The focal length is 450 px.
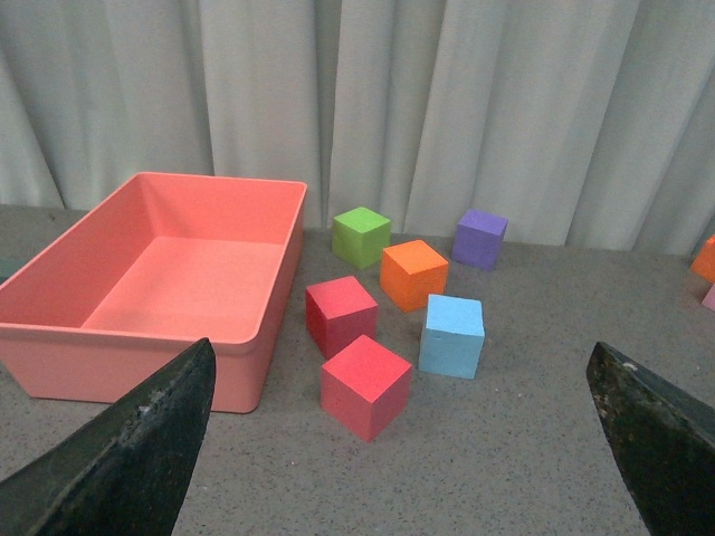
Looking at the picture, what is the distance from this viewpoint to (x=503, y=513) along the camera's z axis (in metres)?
0.35

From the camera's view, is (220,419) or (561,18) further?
(561,18)

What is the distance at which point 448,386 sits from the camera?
0.46 metres

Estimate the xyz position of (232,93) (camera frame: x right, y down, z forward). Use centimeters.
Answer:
(-17.6, -25.8, 63.0)

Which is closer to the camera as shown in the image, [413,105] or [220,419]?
[220,419]

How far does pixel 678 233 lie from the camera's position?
2.356 feet

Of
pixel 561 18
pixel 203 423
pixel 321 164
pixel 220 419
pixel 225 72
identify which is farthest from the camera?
pixel 321 164

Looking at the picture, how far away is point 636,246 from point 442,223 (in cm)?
32.5

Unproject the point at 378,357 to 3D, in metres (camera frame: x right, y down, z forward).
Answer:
(0.020, 0.076, 0.410)

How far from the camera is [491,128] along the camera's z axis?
64.6cm

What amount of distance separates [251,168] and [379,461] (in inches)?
19.09

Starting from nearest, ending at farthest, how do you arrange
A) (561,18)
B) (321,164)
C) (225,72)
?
(561,18) < (225,72) < (321,164)

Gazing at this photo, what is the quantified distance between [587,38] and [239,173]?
51.4 centimetres

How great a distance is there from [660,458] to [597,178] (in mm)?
701

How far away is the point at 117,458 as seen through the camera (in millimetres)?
65

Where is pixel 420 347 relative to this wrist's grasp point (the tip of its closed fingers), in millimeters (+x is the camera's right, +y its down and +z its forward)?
(59, 61, 383)

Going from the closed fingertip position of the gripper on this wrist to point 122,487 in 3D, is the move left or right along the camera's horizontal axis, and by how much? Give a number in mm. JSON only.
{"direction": "left", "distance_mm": 46}

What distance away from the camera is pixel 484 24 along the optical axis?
54.7cm

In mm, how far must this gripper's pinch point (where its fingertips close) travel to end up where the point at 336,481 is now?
310

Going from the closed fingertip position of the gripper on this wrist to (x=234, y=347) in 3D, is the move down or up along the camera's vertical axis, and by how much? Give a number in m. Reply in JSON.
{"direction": "down", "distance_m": 0.040}

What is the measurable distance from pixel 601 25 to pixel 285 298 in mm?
510

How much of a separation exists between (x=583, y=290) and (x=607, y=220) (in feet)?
0.51

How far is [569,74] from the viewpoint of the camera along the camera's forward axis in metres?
0.58

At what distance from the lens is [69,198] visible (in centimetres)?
76.4

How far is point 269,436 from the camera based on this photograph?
1.320ft

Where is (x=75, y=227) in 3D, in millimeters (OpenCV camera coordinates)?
(-310, -52, 487)

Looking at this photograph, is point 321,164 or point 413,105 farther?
point 321,164
